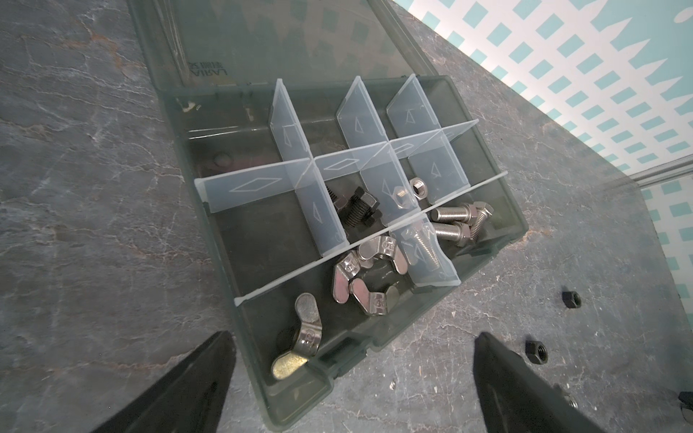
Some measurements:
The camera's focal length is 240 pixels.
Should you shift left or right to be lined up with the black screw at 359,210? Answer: Right
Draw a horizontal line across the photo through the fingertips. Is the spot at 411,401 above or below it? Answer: Below
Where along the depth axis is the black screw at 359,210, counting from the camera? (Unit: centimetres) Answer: 21.4 centimeters
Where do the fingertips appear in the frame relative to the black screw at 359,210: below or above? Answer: Below
